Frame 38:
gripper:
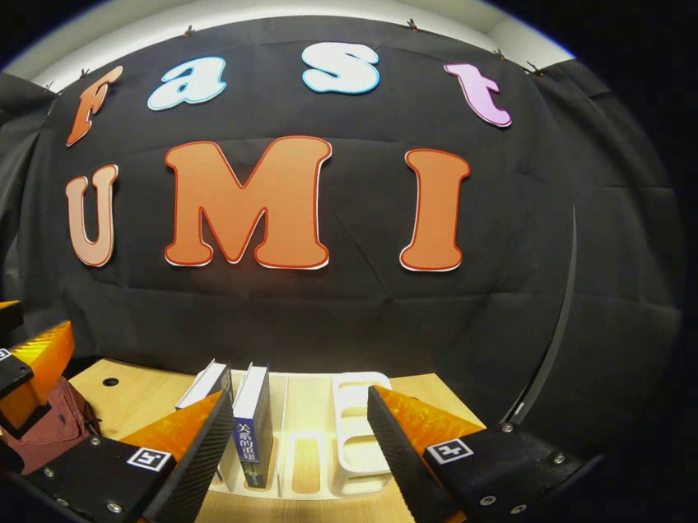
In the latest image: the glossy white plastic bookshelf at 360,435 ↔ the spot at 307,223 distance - 41.5 centimetres.
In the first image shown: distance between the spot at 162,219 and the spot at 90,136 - 43.1 centimetres.
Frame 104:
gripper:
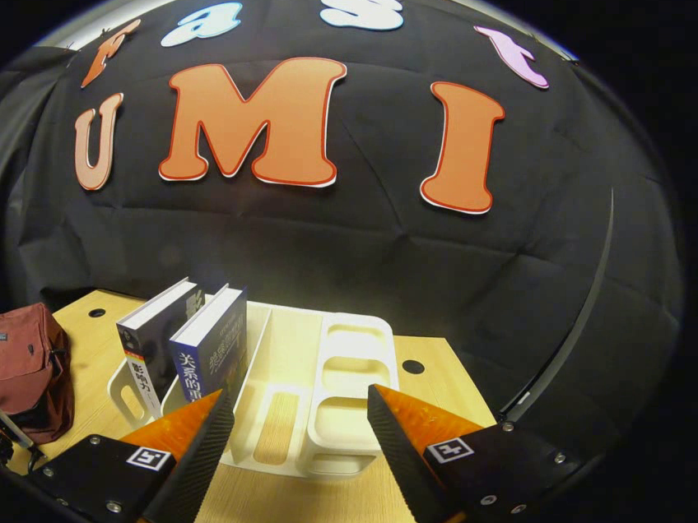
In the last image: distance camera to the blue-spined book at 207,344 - 19.8 centimetres.
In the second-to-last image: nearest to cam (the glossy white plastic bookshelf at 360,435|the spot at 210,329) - The glossy white plastic bookshelf at 360,435.
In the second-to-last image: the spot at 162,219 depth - 43.5 centimetres.
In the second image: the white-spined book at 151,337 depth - 19.3 centimetres.
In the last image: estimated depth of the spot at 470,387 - 46.7 centimetres.
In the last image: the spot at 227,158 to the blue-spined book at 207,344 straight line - 36.0 centimetres.
